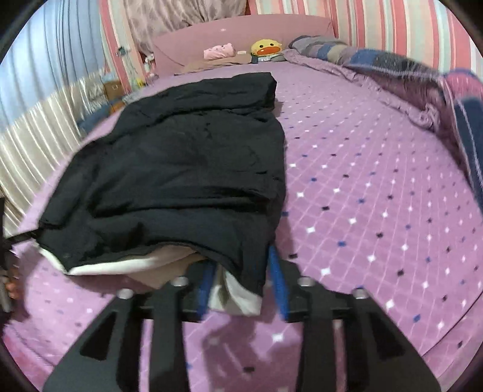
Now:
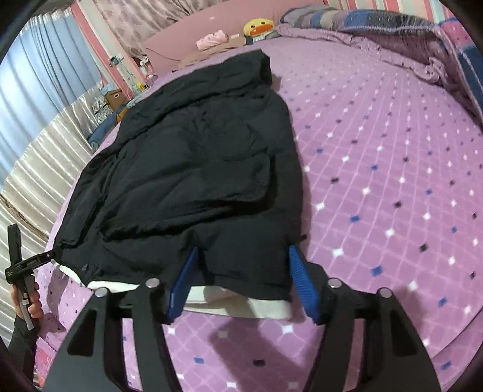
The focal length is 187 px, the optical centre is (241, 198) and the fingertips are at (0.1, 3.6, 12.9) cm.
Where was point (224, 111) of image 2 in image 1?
[227, 126]
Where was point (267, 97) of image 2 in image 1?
[269, 121]
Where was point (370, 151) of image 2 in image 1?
[359, 186]
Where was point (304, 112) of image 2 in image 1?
[302, 141]
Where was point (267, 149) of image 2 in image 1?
[266, 173]
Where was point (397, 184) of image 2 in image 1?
[380, 218]
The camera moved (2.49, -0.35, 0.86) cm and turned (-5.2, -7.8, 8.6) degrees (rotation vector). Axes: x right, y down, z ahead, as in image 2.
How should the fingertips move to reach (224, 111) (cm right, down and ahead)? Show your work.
Match in image 1: (227, 126)
Lens distortion: small
Corrected for the turn = (227, 126) rotated by (5.2, 7.8, -8.6) degrees = (240, 107)
Shift in x = 240 − 224 = 16 px
Pixels from centre = 240 − 241 = -1 px
Depth = (focal length × move right − pixels from centre × move ahead) / shift = (187 × 2.49 − (-1) × 0.86) / 16 = (465.63 − (-0.86)) / 16 = 466.49 / 16 = 29.2 cm
Right of the camera ≈ -2.9 cm
Down from the camera ≈ -14.7 cm
Offset = (right, down, depth) − fingertips = (-2.9, -14.7, 29.2) − (0.1, 3.6, 12.9) = (-3.0, -18.3, 16.3) cm
Between the fingers? no
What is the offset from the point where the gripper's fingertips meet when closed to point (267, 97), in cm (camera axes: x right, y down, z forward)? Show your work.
Match in image 1: (269, 121)
Lens distortion: too large to triangulate
Depth by eye ≈ 27.8 cm
Right of the camera ≈ 4.3 cm
Down from the camera ≈ -16.9 cm
Offset = (right, down, depth) − fingertips = (4.3, -16.9, 27.8) − (0.1, 3.6, 12.9) = (4.2, -20.5, 14.9) cm
Between the fingers? no
